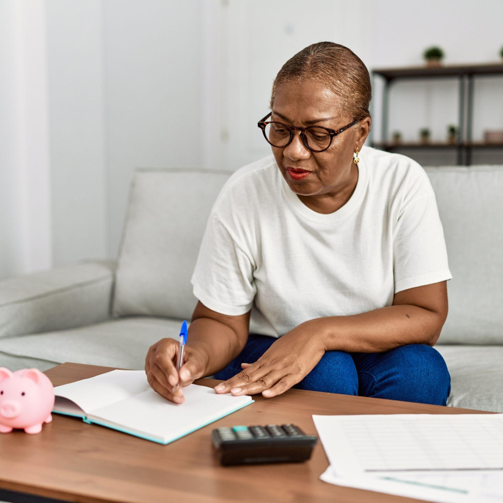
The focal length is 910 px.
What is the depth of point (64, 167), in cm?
334.3
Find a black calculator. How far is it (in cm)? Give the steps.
Location: (262, 444)
Edge pixels: (213, 444), (315, 444)
Size in pixels = 315 - 213 = 102 px
True size: about 12.9 cm
Depth = focal length * true size / size in pixels = 910 * 12.9 / 102 = 115.1 cm
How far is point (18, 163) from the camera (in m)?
2.991
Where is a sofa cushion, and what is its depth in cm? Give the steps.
Location: (163, 241)
Edge pixels: (142, 313), (184, 170)
Size in pixels = sqrt((184 - 142)^2 + (313 - 170)^2) = 149 px
True size: about 39.9 cm
Depth = focal length * true size / size in pixels = 910 * 39.9 / 149 = 243.7 cm
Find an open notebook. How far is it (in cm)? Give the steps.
Location: (143, 405)
Edge pixels: (57, 397), (250, 403)
Size in pixels = sqrt((250 - 57)^2 + (403 - 397)^2) = 193 px
True size: about 28.2 cm
Depth = focal length * true size / size in pixels = 910 * 28.2 / 193 = 133.0 cm
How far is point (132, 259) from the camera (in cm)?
244.7
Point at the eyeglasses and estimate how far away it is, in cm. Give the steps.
Location: (307, 133)
Edge pixels: (258, 127), (355, 123)
Size in pixels = sqrt((355 - 258)^2 + (127 - 123)^2) = 97 px
True size: about 16.4 cm
Depth = focal length * true size / size in pixels = 910 * 16.4 / 97 = 153.9 cm
